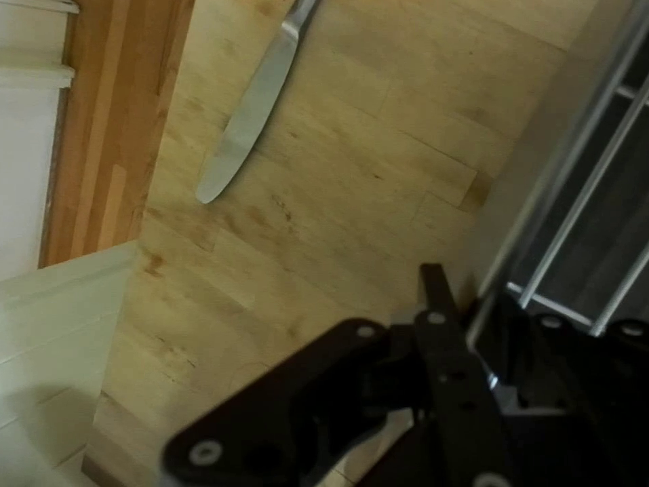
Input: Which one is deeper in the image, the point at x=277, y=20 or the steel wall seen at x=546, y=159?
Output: The point at x=277, y=20
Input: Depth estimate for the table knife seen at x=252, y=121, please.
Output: 12.3 inches
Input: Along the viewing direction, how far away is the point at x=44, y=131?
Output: 64.4 inches
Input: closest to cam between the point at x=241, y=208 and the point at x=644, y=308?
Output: The point at x=644, y=308
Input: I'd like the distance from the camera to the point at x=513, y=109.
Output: 9.7 inches
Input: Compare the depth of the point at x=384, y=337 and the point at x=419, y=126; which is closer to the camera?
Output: The point at x=384, y=337
